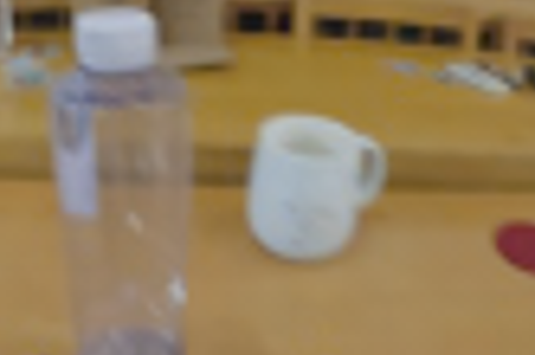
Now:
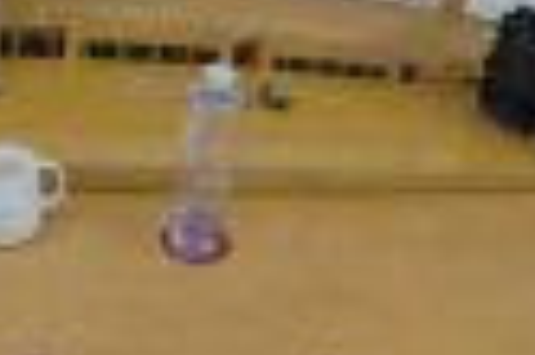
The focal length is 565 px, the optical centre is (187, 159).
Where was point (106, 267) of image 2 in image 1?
[447, 286]
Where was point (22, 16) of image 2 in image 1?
out of view
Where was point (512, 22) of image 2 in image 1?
out of view
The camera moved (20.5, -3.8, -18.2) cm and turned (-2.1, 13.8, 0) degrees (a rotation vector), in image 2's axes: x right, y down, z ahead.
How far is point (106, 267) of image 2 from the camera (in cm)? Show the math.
In image 1: (447, 286)
Lens distortion: too large to triangulate
Depth ≈ 65.4 cm
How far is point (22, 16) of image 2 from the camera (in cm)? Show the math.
In image 1: out of view, so can't triangulate
Depth ≈ 113.2 cm
